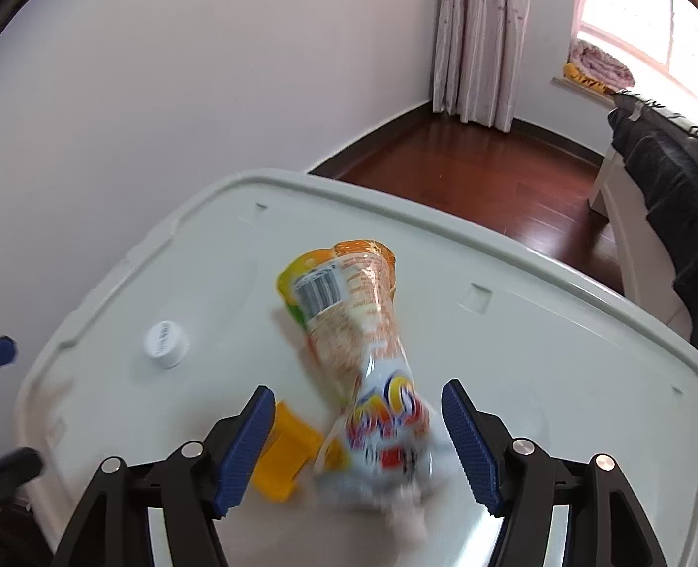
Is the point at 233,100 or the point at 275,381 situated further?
the point at 233,100

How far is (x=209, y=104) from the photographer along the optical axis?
1.639 ft

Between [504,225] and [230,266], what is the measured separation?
883 millimetres

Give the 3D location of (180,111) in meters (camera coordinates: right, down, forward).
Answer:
(-0.326, -0.342, 0.451)

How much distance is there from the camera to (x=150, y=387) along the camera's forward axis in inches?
6.87

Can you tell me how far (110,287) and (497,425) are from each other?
0.332 meters

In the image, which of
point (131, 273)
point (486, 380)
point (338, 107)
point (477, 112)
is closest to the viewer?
point (486, 380)

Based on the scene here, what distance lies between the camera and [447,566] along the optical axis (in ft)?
0.322

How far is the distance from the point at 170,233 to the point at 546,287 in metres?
0.368

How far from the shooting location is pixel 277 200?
309 mm

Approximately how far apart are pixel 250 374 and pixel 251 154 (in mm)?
647

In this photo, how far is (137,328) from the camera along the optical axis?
0.209m

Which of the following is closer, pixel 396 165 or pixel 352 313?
pixel 352 313

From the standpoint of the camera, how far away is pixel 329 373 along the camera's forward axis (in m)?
0.140

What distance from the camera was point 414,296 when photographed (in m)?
0.216

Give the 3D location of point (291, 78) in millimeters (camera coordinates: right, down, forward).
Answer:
(-154, -546, 658)

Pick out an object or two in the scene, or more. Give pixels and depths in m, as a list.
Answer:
- snack bag (356, 346): 0.135 m

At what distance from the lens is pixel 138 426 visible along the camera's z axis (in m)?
0.154
